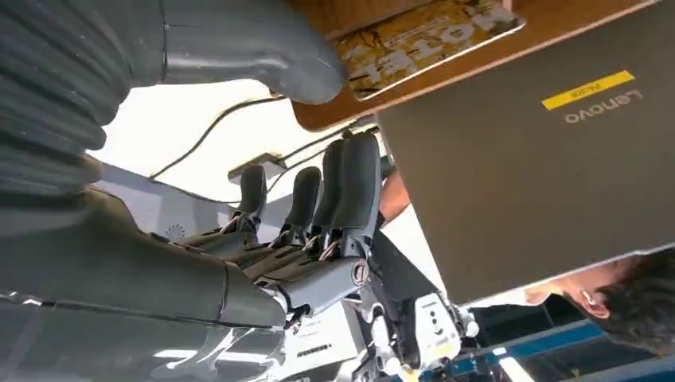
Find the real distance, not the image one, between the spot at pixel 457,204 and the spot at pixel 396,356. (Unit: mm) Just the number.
1801
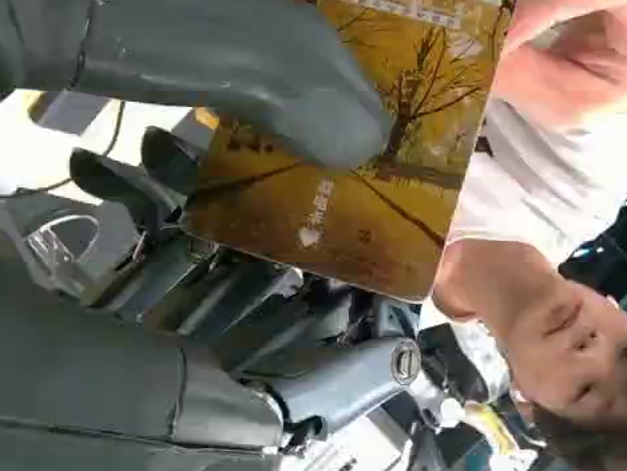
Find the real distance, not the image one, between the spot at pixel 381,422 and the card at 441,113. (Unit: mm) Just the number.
5533
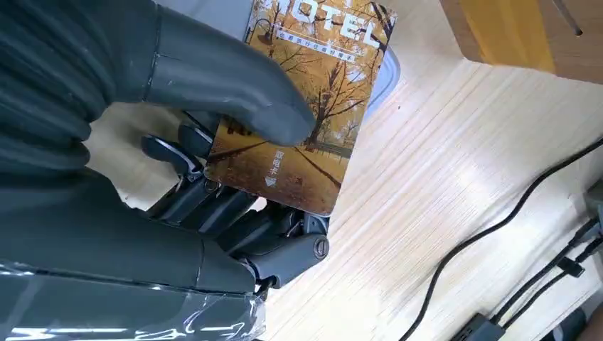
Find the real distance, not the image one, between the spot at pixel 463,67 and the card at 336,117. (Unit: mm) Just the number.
144
